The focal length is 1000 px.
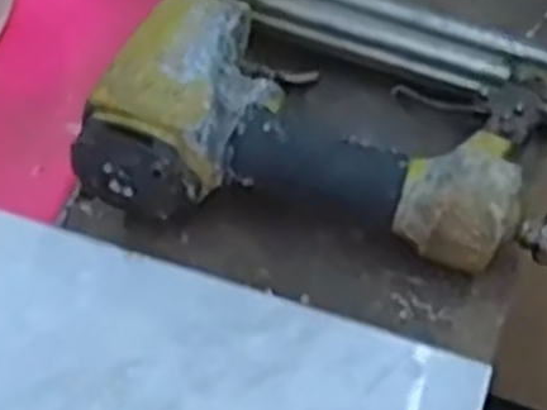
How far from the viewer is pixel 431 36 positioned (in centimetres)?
52.0

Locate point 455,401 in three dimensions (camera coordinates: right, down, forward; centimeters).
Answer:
(7.8, 8.5, 43.8)

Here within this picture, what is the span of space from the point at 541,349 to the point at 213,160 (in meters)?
0.383

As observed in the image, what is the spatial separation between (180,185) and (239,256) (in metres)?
0.053

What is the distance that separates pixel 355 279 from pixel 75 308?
131 millimetres

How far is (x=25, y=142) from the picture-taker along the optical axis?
513mm

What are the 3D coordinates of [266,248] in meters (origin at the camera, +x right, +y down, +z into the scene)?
(-0.004, 0.021, 0.483)

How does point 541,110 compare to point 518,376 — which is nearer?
point 541,110

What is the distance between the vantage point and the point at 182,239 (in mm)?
485

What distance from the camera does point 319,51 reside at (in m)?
0.518

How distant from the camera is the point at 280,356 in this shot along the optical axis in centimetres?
44.4

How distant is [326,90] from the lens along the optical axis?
52.4 cm

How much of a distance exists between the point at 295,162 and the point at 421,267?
78 millimetres

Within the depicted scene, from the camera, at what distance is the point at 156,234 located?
48.6 cm

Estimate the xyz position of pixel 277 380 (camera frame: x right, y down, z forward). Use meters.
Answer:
(0.002, 0.077, 0.437)

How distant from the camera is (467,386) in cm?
44.2

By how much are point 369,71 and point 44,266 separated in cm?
18.8

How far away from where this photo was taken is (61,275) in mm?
458

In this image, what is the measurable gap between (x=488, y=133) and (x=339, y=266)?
91 mm
